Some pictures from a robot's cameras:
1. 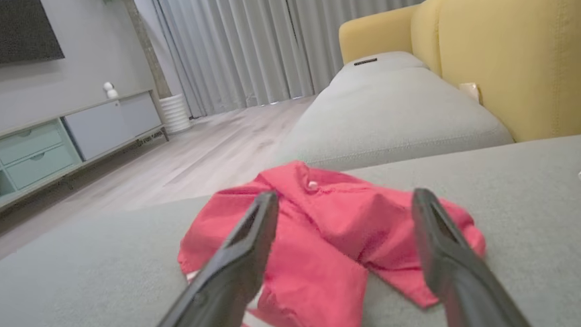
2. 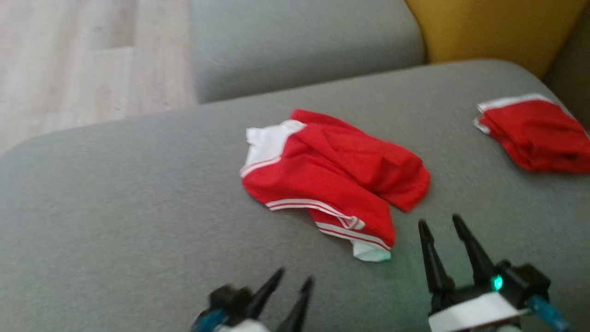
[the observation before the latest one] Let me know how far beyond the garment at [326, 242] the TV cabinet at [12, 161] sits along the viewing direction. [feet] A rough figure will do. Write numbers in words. six feet
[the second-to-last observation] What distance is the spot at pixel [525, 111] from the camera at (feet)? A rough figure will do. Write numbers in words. two feet
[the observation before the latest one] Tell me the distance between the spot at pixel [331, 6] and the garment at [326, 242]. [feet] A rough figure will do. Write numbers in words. thirteen feet
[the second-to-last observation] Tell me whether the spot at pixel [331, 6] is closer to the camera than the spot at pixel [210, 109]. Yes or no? yes
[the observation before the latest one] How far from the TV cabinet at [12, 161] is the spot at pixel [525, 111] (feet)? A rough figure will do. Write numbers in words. eight feet
